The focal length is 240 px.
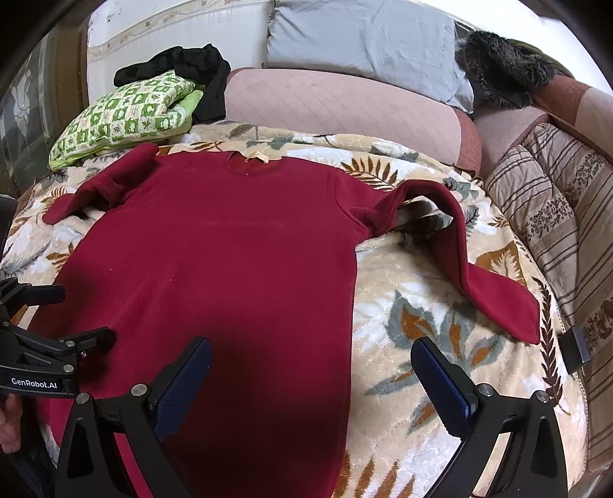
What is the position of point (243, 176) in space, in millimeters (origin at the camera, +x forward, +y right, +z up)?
(356, -105, 153)

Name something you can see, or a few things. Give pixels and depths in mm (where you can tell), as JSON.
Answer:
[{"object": "grey pillow", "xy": [364, 38]}, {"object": "green-and-white patterned pillow", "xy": [127, 115]}, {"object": "pink cushion", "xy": [345, 111], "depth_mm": 475}, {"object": "striped quilt", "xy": [555, 215]}]

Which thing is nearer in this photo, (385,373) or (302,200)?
(385,373)

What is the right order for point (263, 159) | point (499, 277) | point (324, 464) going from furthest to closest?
1. point (263, 159)
2. point (499, 277)
3. point (324, 464)

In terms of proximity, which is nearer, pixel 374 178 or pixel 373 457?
pixel 373 457

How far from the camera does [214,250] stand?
0.768 feet

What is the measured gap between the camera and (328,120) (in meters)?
0.487

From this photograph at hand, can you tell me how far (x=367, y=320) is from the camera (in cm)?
20.8

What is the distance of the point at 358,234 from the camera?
0.271 metres

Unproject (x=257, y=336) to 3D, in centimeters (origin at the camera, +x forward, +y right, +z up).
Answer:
(17.8, -4.0, -5.2)

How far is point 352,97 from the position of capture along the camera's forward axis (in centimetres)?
46.5

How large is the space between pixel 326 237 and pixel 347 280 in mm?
62

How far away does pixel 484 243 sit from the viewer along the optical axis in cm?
32.6

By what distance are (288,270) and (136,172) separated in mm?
326

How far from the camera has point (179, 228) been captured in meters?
0.253

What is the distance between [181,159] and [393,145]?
472mm

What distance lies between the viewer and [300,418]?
139 mm

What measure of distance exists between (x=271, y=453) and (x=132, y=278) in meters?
0.204
